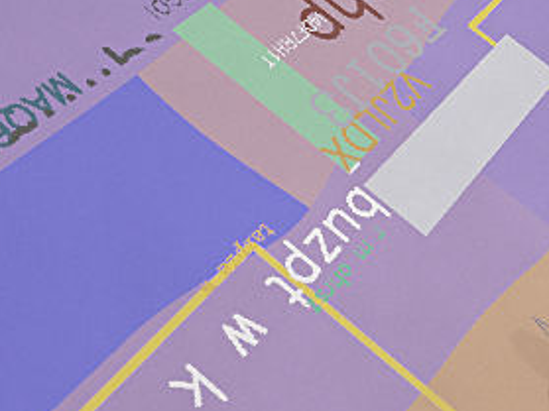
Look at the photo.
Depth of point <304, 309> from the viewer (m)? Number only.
0.196
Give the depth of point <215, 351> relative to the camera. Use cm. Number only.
18.3
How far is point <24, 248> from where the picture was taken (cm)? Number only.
18.1
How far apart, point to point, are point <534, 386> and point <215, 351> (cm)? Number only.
7.5
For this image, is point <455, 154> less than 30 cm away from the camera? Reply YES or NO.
YES
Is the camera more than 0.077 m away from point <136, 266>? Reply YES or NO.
YES
